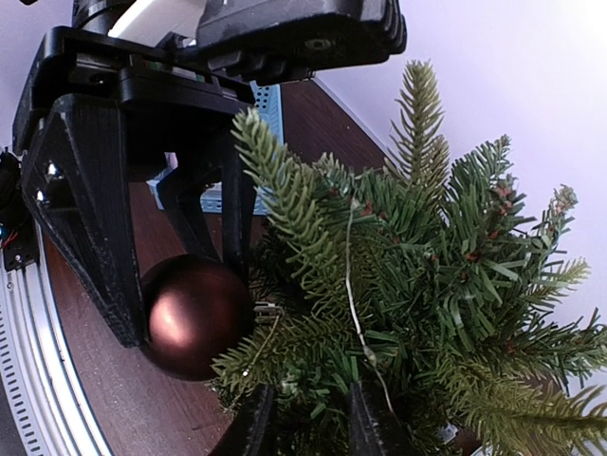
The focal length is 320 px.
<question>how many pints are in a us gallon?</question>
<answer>there are 8 pints in a us gallon.</answer>
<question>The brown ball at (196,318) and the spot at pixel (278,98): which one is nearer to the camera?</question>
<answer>brown ball at (196,318)</answer>
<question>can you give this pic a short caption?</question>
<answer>robot gripper decorating a little christmas tree</answer>
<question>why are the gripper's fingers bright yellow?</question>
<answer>they aren't yellow, the gripper's fingers are black.</answer>
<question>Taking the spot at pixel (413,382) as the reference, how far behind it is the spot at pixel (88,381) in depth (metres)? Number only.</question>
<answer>0.203</answer>
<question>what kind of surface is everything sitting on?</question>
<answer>a dark brown wood-look surface</answer>
